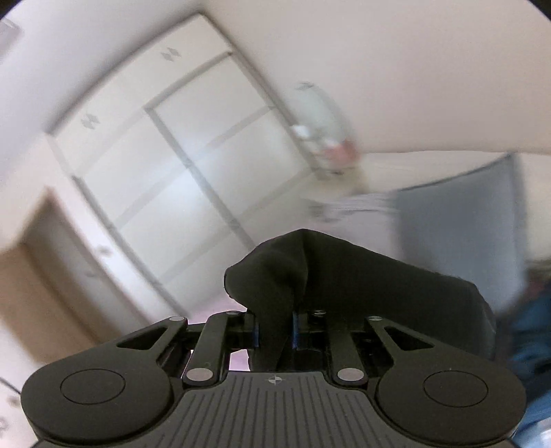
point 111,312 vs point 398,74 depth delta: 2.03 m
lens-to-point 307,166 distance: 2.01 m
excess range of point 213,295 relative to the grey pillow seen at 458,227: 1.64 m
